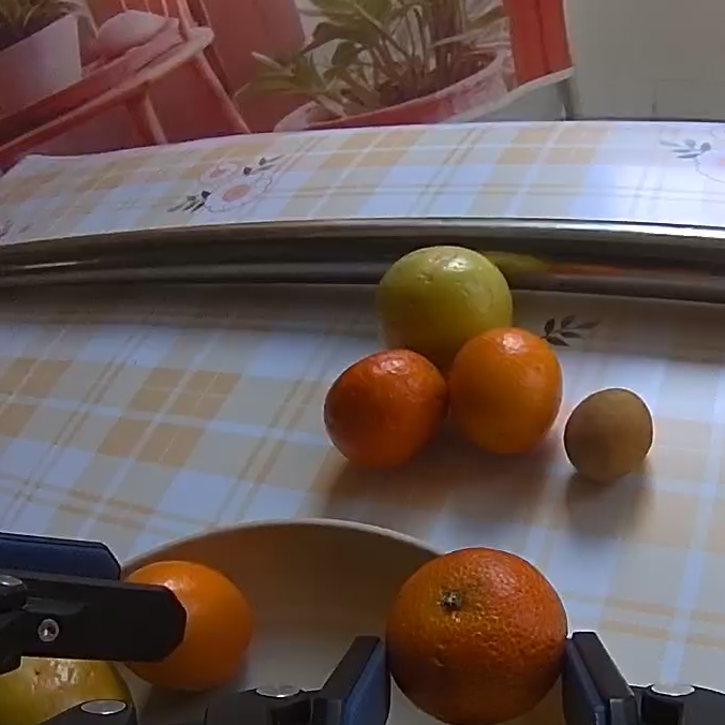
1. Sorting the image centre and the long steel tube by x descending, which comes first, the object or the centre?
the object
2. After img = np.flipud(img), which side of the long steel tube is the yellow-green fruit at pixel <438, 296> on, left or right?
left
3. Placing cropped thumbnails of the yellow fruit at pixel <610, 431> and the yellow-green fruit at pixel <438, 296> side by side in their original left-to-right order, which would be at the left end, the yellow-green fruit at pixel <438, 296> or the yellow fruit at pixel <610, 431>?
the yellow-green fruit
